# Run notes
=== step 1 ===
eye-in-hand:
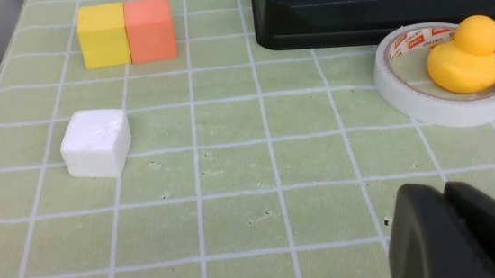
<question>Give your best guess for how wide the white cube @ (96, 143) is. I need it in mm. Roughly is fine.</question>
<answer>45</answer>
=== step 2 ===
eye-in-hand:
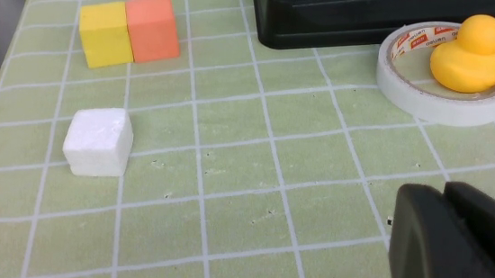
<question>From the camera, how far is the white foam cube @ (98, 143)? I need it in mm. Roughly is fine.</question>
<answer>341</answer>
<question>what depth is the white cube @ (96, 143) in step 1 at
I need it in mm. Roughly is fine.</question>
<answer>342</answer>
